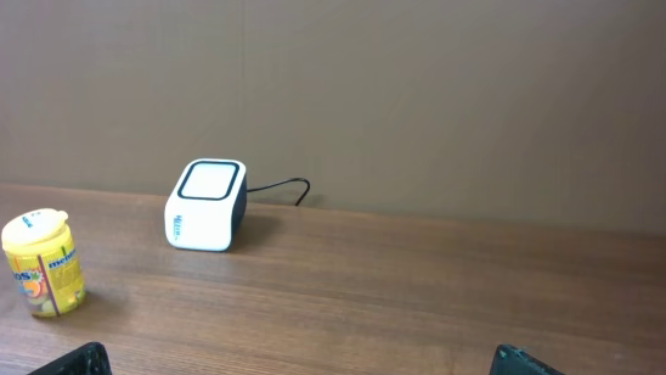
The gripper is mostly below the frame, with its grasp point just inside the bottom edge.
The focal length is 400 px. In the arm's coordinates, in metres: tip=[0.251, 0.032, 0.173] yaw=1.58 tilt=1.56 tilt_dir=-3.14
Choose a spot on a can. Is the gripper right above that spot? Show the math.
Can: pixel (38, 241)
Spot straight below the gripper: below the image
Error right in the image ≈ -0.242 m
Error up in the image ≈ 0.245 m
Image right, in the arm's axes = (cos(yaw), sin(yaw)) = (cos(1.58), sin(1.58)) = (-0.009, 1.000)
Image up, in the arm's axes = (-sin(yaw), cos(yaw)) = (-1.000, -0.009)
Move = error right × image right + error up × image up = -0.242 × (-0.009, 1.000) + 0.245 × (-1.000, -0.009) = (-0.243, -0.244) m
New position = tip + move = (0.251, 0.032) + (-0.243, -0.244) = (0.008, -0.212) m
Length of the move = √((-0.243)² + (-0.244)²) = 0.344 m
Lined up (within 0.02 m)? 0.344 ≥ 0.02, so no
